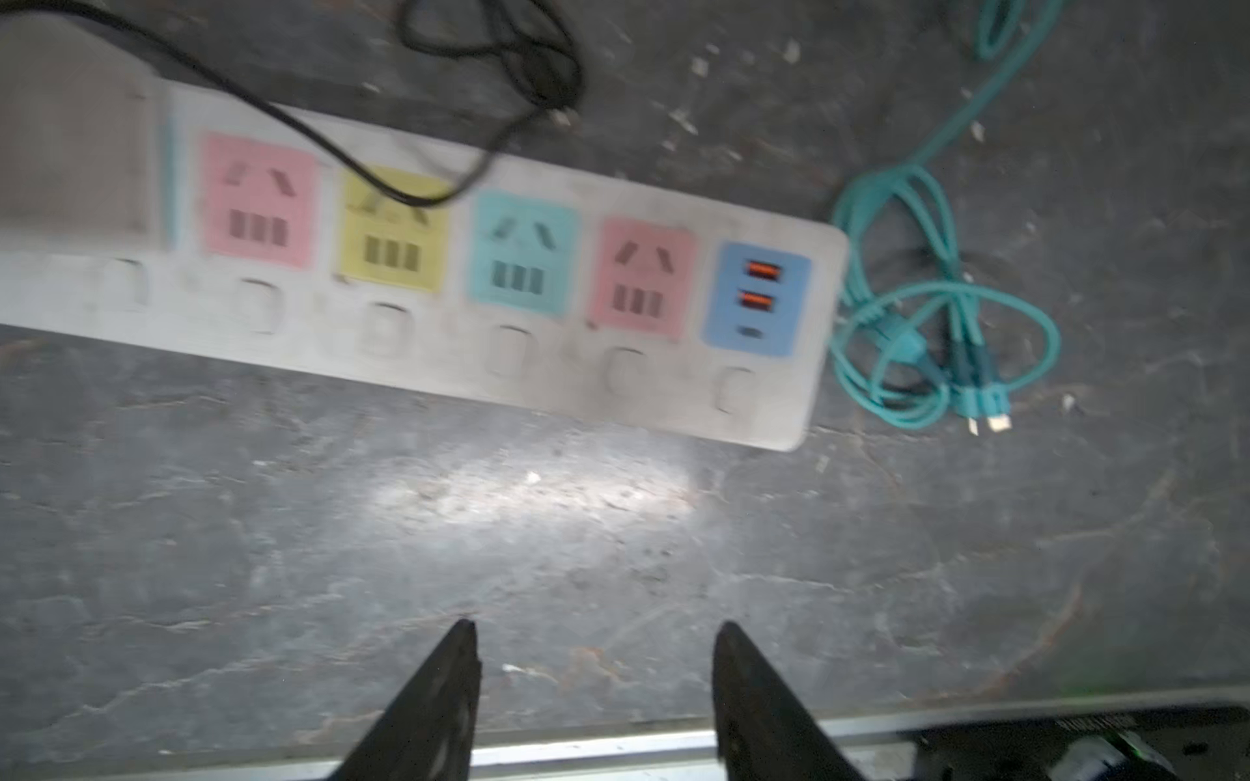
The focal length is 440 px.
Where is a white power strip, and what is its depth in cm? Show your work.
Position in the image: (579, 294)
Edges: (167, 216), (831, 325)
Size in the image = √((831 − 167)² + (325 − 216)²) = 673 px
True size ≈ 22.4 cm
Distance from the camera = focal length × true size ÷ size in the image = 440 × 22.4 ÷ 673 = 14.6 cm
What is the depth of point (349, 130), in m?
0.137
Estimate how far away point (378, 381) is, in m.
0.152
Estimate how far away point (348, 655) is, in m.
0.203
